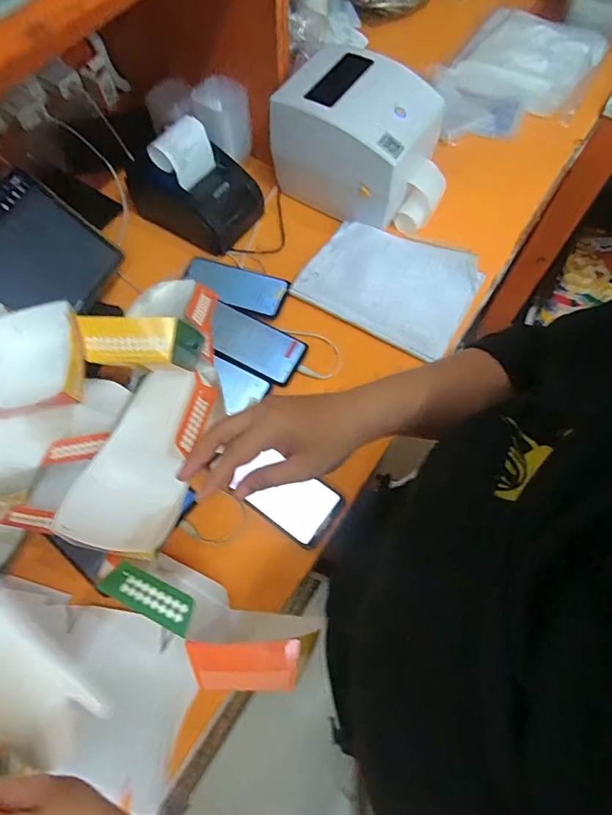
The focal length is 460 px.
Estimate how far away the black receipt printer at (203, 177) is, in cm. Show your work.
Edges: (148, 144), (239, 240)
Actual size ≈ 20.5 cm
Size in pixels = √((239 − 148)² + (240 − 144)²) = 132 px
Distance = focal length × actual size / size in pixels = 460 × 20.5 / 132 = 71.4 cm
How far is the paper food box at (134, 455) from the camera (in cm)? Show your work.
Edges: (202, 376), (92, 548)
Actual size ≈ 24.3 cm
Size in pixels = √((202 − 92)² + (548 − 376)²) = 204 px
Distance = focal length × actual size / size in pixels = 460 × 24.3 / 204 = 54.8 cm
